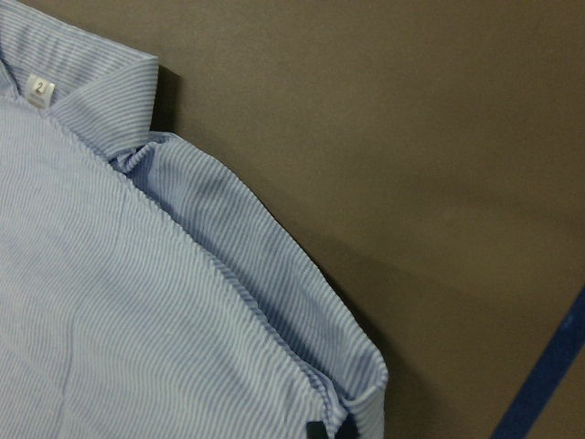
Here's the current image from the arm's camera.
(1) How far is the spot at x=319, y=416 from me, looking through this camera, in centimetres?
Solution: Roughly 16.1 cm from the viewpoint.
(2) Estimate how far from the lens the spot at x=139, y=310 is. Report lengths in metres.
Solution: About 0.207 m.
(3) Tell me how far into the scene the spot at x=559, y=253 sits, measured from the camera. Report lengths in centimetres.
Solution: About 16.2 cm from the camera.
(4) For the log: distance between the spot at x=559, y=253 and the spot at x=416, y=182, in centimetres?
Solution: About 6.1 cm apart.
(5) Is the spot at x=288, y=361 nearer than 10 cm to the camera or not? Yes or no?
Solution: no
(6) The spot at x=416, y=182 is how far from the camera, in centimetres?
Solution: 18.2 cm, roughly.
